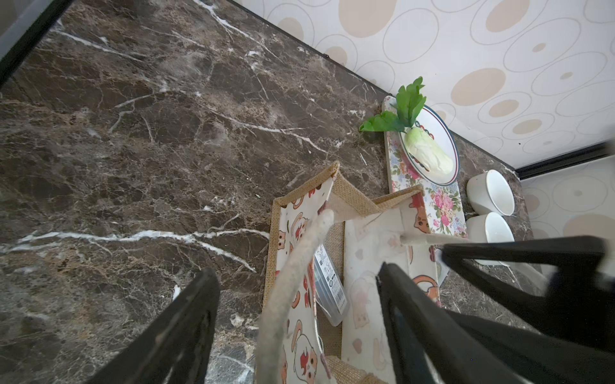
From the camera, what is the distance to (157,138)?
279mm

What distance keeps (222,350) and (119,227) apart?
6.86 inches

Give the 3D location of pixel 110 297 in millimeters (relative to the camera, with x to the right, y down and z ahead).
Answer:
(-200, 102, 220)

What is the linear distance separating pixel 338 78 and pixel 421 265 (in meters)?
0.382

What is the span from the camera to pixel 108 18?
295 millimetres

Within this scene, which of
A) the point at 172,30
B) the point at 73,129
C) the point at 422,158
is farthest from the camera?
the point at 422,158

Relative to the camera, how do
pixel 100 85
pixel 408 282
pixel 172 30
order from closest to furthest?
pixel 408 282 → pixel 100 85 → pixel 172 30

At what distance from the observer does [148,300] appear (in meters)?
0.233

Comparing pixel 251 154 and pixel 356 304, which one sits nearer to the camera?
pixel 356 304

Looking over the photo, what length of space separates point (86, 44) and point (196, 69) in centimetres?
12.6

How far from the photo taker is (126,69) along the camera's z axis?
286 mm

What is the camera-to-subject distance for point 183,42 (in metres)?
0.332

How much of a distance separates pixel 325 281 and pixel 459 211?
402 millimetres

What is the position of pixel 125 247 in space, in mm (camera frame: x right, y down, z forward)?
(-198, 58, 236)

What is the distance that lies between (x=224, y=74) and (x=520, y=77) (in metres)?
0.636

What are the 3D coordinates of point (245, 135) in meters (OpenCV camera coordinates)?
(-0.092, -0.081, 0.333)

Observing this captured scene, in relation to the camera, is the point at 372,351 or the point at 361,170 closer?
the point at 372,351

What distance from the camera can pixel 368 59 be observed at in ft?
1.626

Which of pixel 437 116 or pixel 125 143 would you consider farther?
pixel 437 116

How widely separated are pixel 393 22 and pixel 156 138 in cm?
46.8

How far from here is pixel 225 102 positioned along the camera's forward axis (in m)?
0.334

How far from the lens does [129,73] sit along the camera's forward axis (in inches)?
11.29

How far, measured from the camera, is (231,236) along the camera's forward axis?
285mm
